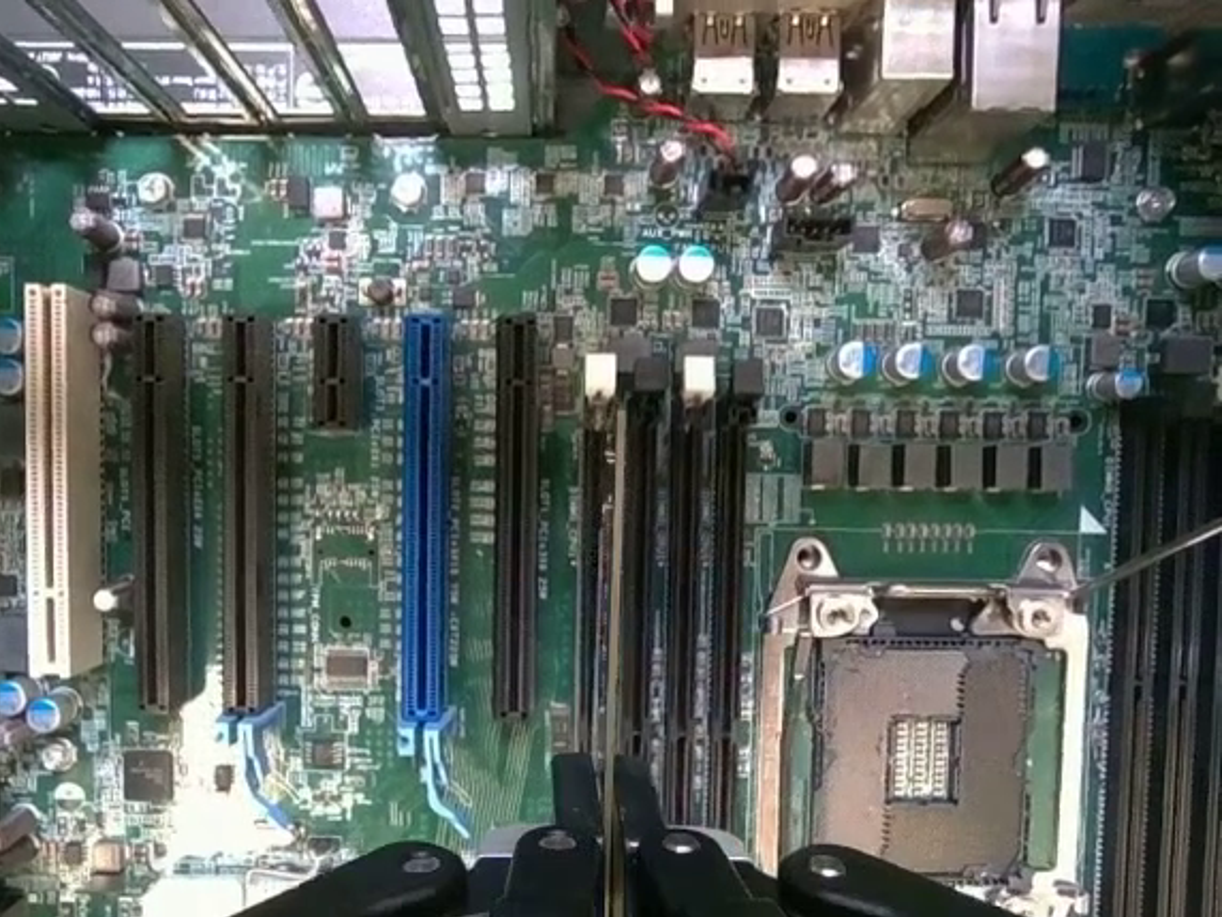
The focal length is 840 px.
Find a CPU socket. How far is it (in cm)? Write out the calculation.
Position in the image: (926, 738)
Endpoints: (757, 706), (1086, 718)
Span in pixels = √((1086 − 757)² + (718 − 706)²) = 329 px
Real span ≈ 7.7 cm
Distance = focal length × real span ÷ span in pixels = 840 × 7.7 ÷ 329 = 19.7 cm
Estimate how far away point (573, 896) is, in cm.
9.4
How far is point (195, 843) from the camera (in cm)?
20.0
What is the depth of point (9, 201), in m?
0.193
